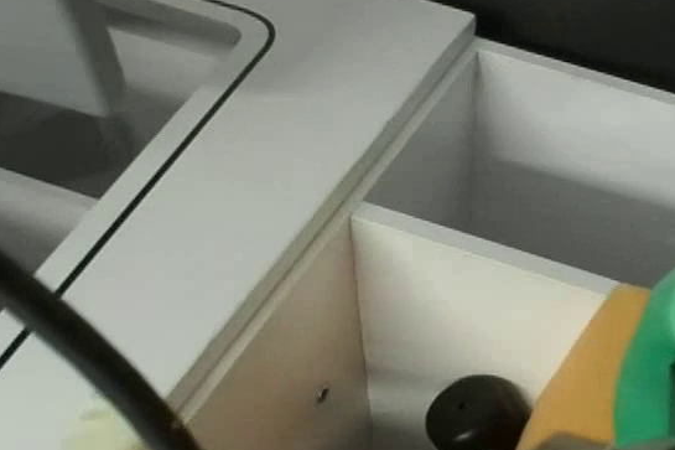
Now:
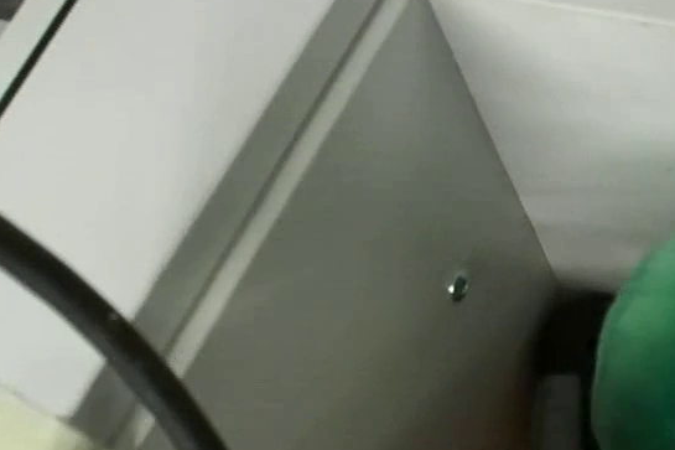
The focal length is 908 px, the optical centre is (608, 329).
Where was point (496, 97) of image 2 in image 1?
[372, 283]
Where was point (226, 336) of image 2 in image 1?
[226, 383]
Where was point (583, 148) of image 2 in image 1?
[418, 319]
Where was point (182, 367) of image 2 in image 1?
[206, 393]
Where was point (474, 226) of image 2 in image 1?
[339, 359]
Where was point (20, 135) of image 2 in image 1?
[112, 260]
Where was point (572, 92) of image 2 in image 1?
[421, 287]
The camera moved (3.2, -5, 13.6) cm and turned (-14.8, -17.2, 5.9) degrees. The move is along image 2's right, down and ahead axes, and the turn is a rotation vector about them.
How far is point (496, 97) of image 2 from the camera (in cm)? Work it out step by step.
Same point in image 1: (372, 283)
Lens distortion: small
With the camera's turn undone = (372, 283) rotated by (14.8, 17.2, -5.9) degrees = (631, 55)
Disparity in x = 631 - 496 = 135 px
Pixels from centre = 631 - 608 = 23 px
Depth = (focal length * move right - pixels from centre * move ahead) / disparity = (908 * 3.2 - 23 * 13.6) / 135 = (2905.6 - 312.8) / 135 = 2592.8 / 135 = 19.2 cm
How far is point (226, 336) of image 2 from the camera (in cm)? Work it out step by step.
Same point in image 1: (226, 383)
Lens distortion: small
With the camera's turn undone = (226, 383) rotated by (14.8, 17.2, -5.9) degrees = (512, 173)
Disparity in x = 512 - 226 = 286 px
Pixels from centre = 512 - 608 = -96 px
Depth = (focal length * move right - pixels from centre * move ahead) / disparity = (908 * 3.2 - (-96) * 13.6) / 286 = (2905.6 - (-1305.6)) / 286 = 4211.2 / 286 = 14.7 cm
